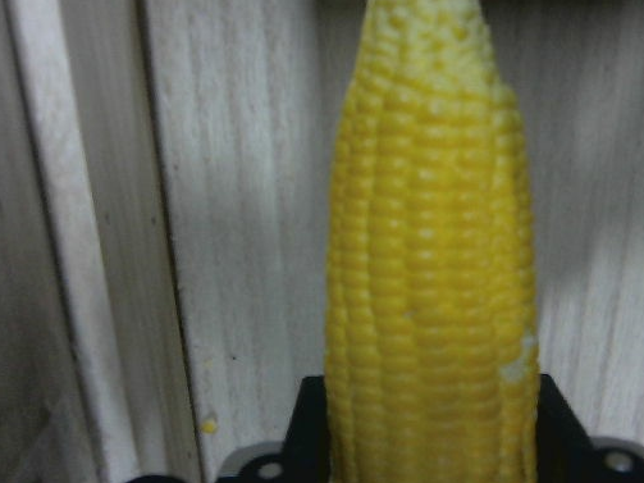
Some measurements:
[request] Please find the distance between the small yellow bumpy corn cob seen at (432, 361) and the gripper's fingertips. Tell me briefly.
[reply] approx 41 mm
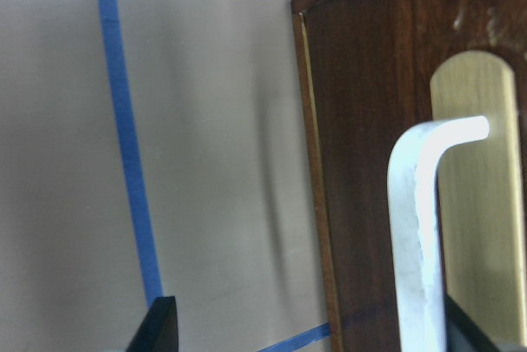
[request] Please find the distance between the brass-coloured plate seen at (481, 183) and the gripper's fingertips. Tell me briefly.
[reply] approx 83 mm
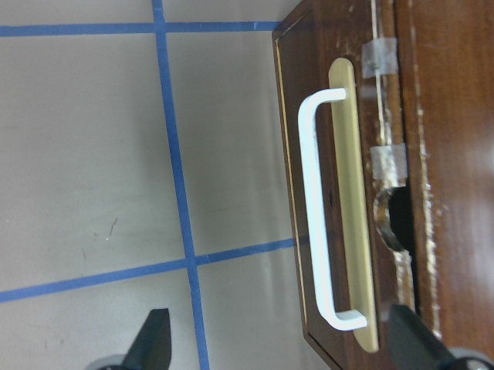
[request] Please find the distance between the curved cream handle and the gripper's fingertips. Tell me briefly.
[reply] approx 108 mm
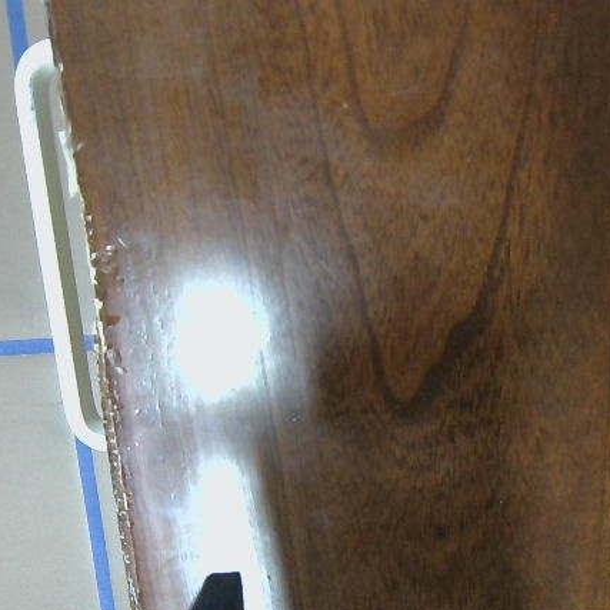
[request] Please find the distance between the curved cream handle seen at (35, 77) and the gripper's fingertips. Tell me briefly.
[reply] approx 242 mm
